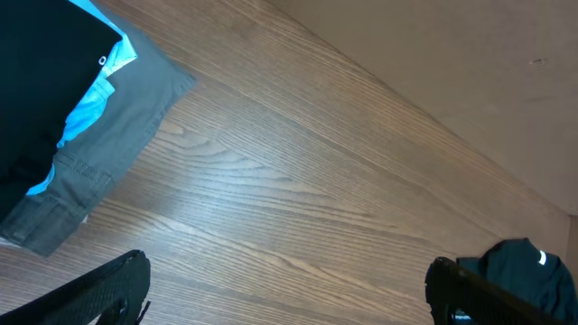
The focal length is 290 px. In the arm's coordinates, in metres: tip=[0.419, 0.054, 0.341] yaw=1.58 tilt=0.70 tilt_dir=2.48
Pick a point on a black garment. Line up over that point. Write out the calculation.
Black garment: at (37, 90)
Spot straight below the gripper: (172, 202)
Error right in the image ≈ -0.125 m
Error up in the image ≈ 0.105 m
Image right, in the arm's axes = (cos(yaw), sin(yaw)) = (cos(1.58), sin(1.58)) = (-0.009, 1.000)
Image up, in the arm's axes = (-sin(yaw), cos(yaw)) = (-1.000, -0.009)
Move = error right × image right + error up × image up = -0.125 × (-0.009, 1.000) + 0.105 × (-1.000, -0.009) = (-0.104, -0.126) m
New position = tip + move = (0.419, 0.054) + (-0.104, -0.126) = (0.315, -0.072) m
Distance to move = √((-0.104)² + (-0.126)²) = 0.163 m
Already lined up (within 0.02 m)? 0.163 ≥ 0.02, so no
